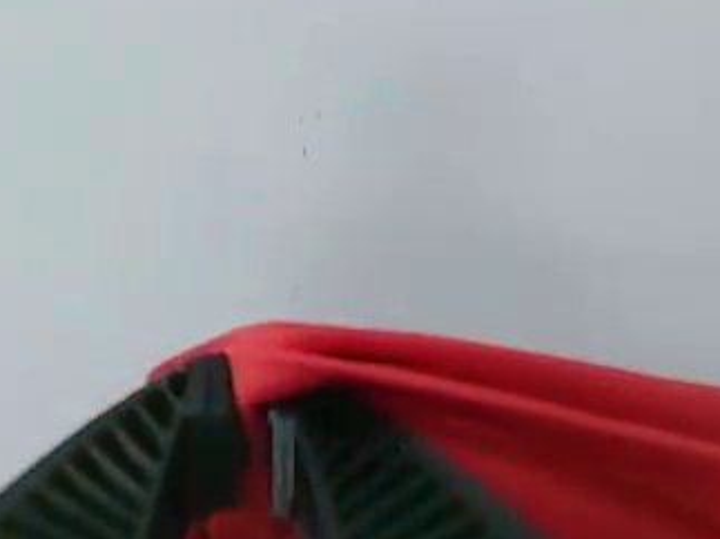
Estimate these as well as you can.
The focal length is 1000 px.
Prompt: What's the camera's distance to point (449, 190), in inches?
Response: about 12.1 inches

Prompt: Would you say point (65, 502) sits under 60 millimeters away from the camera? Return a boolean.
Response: false

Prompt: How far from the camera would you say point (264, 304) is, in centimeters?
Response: about 32.7 centimeters

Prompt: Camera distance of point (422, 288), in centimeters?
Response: about 33.0 centimeters

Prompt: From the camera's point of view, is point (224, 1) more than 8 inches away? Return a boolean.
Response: true

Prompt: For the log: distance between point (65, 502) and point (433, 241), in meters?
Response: about 0.228 meters

